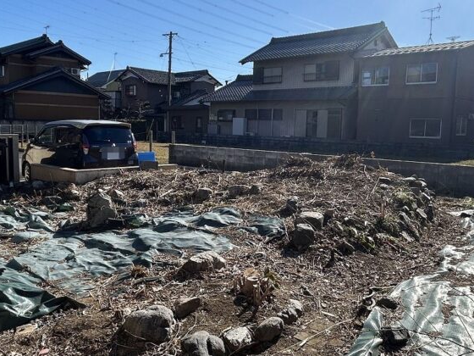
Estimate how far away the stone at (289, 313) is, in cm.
353.1
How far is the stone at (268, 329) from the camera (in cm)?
320.1
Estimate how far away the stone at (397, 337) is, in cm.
318.2
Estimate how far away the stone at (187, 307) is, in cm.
346.1
